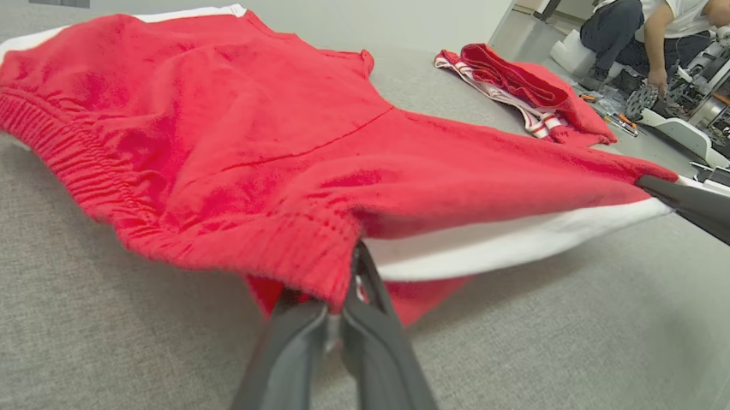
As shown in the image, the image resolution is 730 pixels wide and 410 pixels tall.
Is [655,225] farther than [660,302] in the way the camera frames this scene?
Yes

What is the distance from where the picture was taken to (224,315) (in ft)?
0.510

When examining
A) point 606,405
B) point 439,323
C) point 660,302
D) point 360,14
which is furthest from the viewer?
point 360,14

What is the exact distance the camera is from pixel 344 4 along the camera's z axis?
81.9 cm

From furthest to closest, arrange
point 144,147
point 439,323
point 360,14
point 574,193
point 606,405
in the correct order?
point 360,14
point 574,193
point 606,405
point 439,323
point 144,147

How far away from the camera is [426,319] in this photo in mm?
201

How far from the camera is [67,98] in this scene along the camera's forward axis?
16.4 cm

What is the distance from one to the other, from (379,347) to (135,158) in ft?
0.456

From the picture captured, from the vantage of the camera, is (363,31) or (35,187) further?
(363,31)

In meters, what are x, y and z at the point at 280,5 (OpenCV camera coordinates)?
(-0.149, -0.354, 0.742)

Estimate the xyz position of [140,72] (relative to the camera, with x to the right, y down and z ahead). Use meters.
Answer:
(-0.113, -0.068, 0.204)

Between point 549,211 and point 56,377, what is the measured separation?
0.773 feet

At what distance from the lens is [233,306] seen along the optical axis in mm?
160

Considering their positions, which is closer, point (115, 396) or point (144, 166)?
point (115, 396)

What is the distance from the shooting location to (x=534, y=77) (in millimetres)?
460

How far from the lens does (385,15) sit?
2.951ft

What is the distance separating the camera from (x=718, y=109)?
294.1 cm

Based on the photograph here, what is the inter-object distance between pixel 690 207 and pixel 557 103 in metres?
0.188

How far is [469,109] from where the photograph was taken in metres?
0.434

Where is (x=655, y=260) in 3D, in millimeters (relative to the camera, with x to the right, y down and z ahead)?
(237, 46, 359)

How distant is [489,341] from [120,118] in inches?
7.92

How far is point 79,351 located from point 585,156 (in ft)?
1.046

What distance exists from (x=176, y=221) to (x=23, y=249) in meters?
0.058
